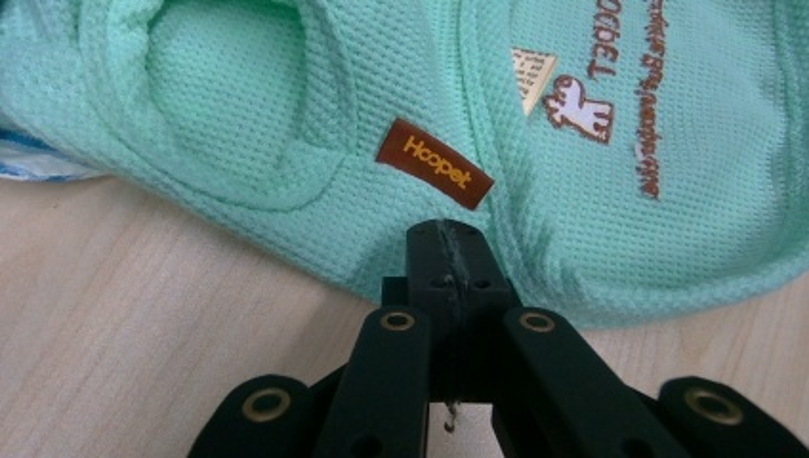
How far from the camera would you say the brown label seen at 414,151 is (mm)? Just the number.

117

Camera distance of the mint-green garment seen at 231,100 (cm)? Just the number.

11.6

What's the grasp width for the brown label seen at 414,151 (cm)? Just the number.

1.1

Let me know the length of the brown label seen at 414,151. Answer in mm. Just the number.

33

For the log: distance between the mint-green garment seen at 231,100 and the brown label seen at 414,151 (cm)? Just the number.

5.4

